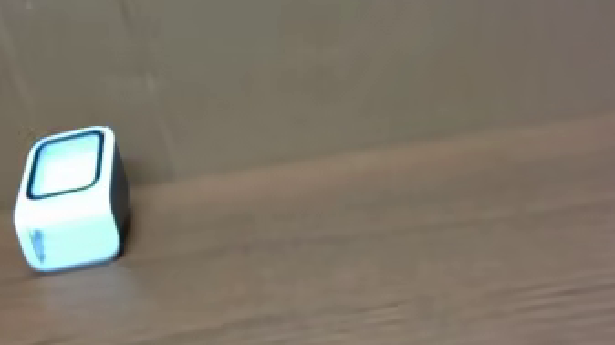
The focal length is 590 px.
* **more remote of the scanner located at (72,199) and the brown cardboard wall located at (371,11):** brown cardboard wall
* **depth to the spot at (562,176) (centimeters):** 51.6
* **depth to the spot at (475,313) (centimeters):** 38.1
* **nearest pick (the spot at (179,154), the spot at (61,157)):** spot at (61,157)
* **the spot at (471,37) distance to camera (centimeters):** 59.3
